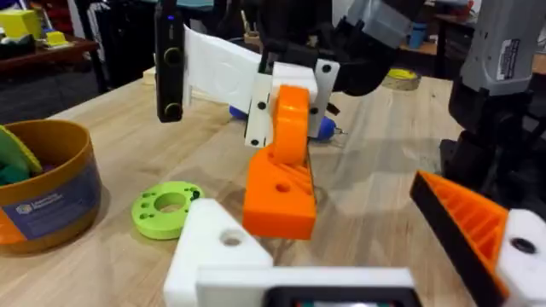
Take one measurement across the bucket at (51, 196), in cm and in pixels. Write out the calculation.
Actual size ~ 15.4 cm
Opposite edges: (51, 119), (51, 247)
Size in pixels = 247 - 119 = 128 px
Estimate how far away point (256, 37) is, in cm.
90.1
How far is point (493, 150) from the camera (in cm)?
40.2
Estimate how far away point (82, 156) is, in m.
0.323
